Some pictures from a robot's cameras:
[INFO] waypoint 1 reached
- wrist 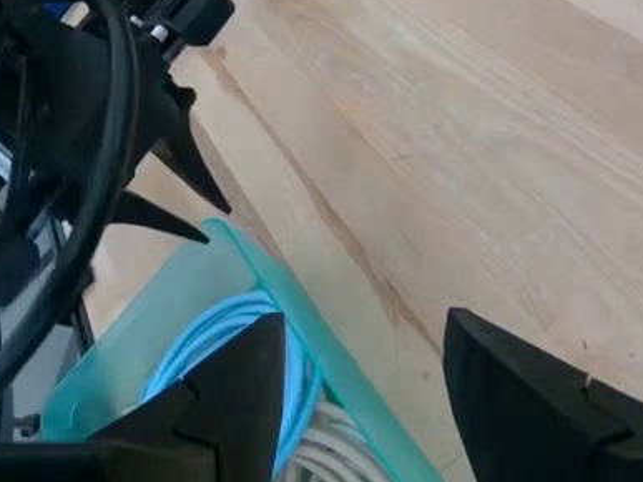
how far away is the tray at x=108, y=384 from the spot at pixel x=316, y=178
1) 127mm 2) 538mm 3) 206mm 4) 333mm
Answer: 3) 206mm
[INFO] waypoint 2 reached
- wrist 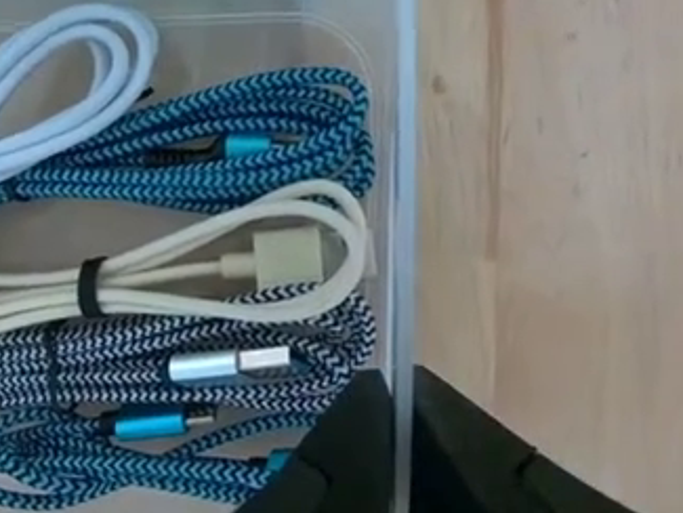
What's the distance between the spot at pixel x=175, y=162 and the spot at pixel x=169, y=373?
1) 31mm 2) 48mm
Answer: 2) 48mm
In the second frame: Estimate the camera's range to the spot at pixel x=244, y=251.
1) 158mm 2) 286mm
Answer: 1) 158mm
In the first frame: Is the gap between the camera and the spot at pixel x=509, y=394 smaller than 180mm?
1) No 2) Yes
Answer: 2) Yes
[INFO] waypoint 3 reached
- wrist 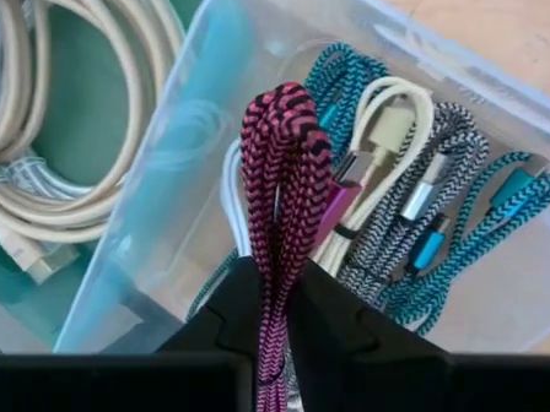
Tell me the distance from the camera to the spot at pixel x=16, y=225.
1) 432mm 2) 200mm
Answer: 2) 200mm
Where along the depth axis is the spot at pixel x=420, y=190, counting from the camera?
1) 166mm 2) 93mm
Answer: 1) 166mm
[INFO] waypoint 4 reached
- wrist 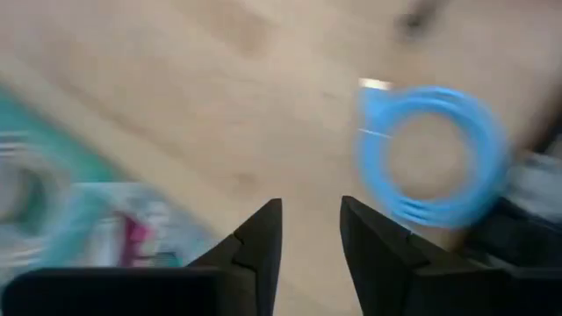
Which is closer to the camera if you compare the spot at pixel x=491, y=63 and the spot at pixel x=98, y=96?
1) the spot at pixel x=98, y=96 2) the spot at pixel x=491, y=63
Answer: 2) the spot at pixel x=491, y=63
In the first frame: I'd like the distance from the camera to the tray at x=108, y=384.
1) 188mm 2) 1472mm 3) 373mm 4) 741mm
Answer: 3) 373mm
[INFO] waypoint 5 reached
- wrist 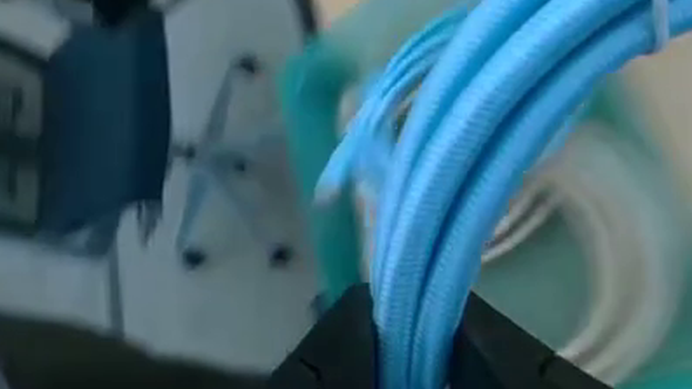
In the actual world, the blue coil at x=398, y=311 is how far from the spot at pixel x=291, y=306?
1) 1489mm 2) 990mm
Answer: 1) 1489mm
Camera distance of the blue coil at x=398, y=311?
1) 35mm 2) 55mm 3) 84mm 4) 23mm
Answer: 3) 84mm
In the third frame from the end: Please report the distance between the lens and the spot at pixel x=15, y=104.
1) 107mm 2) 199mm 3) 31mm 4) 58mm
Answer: 2) 199mm
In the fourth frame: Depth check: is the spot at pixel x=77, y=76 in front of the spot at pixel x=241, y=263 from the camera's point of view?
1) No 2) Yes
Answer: 1) No
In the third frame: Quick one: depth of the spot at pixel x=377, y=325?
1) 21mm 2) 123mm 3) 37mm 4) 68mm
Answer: 4) 68mm
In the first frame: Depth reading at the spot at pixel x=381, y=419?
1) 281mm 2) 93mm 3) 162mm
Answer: 1) 281mm
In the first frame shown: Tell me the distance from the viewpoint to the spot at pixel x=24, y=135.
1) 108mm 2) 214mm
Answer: 2) 214mm
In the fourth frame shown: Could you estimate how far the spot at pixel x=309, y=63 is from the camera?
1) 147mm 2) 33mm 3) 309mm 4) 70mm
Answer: 3) 309mm
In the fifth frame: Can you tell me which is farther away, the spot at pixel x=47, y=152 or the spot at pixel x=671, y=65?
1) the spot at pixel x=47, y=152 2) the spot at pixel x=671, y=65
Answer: 1) the spot at pixel x=47, y=152
